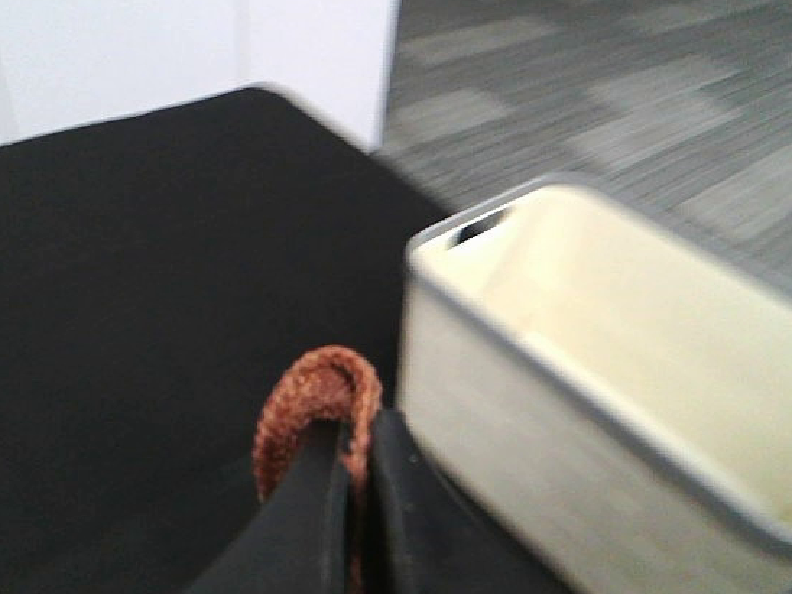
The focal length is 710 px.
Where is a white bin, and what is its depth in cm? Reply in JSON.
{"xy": [655, 481], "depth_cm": 49.2}
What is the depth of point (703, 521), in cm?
47.2
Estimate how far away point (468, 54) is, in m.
3.23
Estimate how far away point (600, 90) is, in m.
3.07
